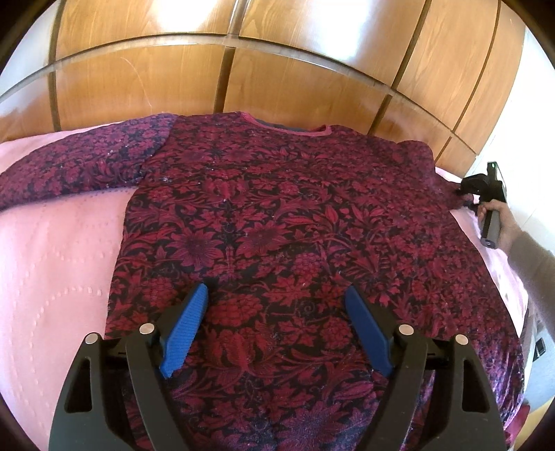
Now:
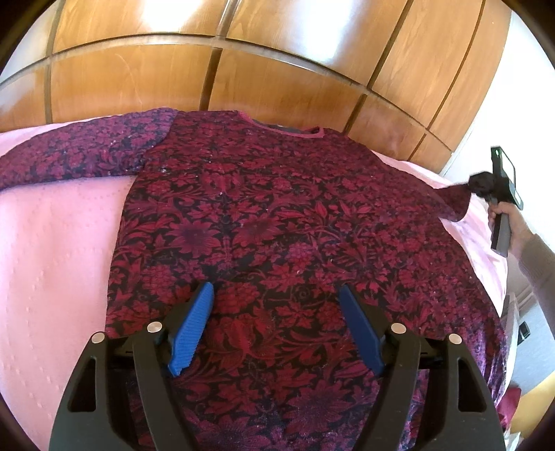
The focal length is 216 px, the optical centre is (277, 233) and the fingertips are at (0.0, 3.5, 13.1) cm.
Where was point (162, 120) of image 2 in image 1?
[161, 126]
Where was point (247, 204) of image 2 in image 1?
[252, 211]
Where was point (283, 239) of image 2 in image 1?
[289, 249]
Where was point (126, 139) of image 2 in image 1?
[124, 149]
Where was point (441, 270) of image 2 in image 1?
[456, 277]
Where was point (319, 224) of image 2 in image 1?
[328, 232]
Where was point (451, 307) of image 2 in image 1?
[464, 318]
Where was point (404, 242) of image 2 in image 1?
[419, 248]
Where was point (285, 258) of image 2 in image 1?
[291, 270]
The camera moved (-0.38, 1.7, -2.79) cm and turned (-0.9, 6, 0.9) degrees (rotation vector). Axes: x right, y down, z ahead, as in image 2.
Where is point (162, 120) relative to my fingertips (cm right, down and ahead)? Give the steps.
Same point in image 1: (161, 126)
Lens distortion: too large to triangulate
Estimated depth: about 21.6 cm
Right of the camera: about -14.4 cm
Down from the camera: about -14.1 cm
Offset = (right, down, depth) - fingertips = (-14.4, -14.1, 21.6) - (0.0, 3.5, 13.1) = (-14.4, -17.6, 8.5) cm
Would closing now pinch that exact spot? no
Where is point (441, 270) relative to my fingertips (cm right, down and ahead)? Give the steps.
Same point in image 1: (456, 277)
Lens distortion: too large to triangulate
Estimated depth: about 17.7 cm
Right of the camera: about 17.2 cm
Down from the camera: about 3.9 cm
Offset = (right, down, depth) - fingertips = (17.2, 3.9, 17.7) - (0.0, 3.5, 13.1) = (17.2, 0.4, 4.6) cm
Would closing now pinch that exact spot? no
